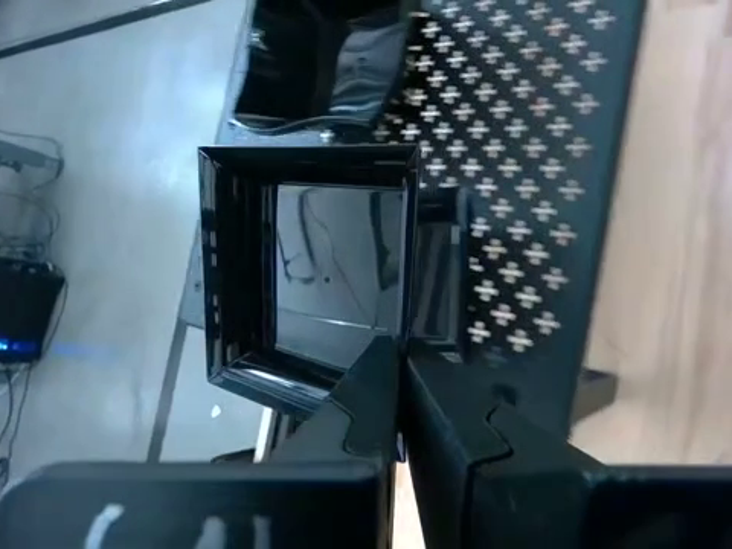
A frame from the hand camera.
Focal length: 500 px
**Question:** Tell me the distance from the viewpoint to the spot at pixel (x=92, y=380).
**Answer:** That's 81.1 in.

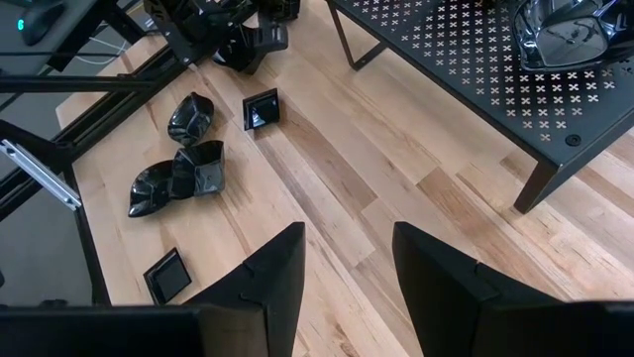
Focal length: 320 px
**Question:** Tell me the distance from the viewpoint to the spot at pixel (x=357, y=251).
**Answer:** That's 15.5 in.

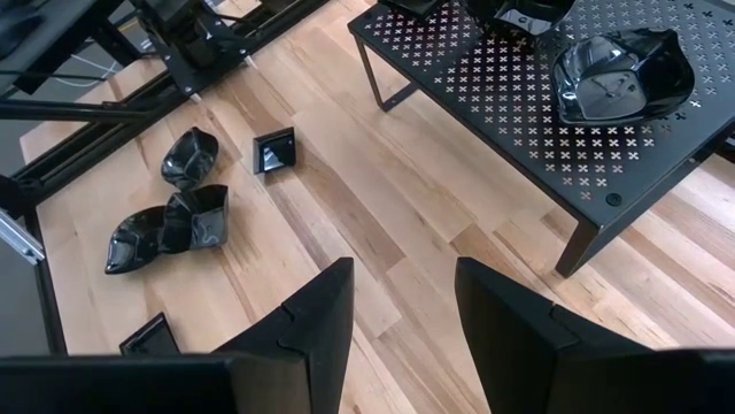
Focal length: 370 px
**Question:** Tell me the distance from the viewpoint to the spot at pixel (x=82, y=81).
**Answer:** That's 27.9 in.

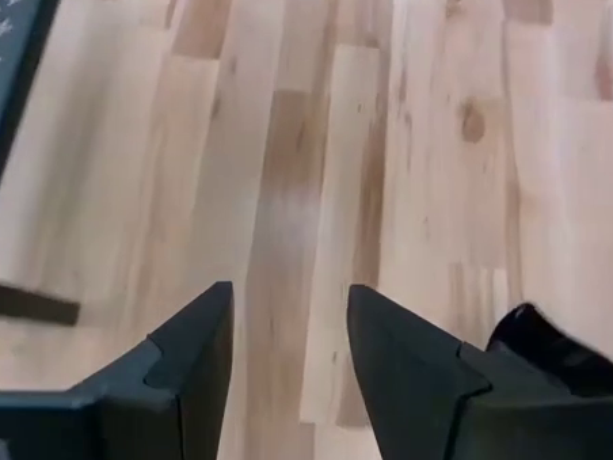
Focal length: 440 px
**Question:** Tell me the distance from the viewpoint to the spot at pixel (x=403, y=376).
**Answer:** That's 3.1 in.

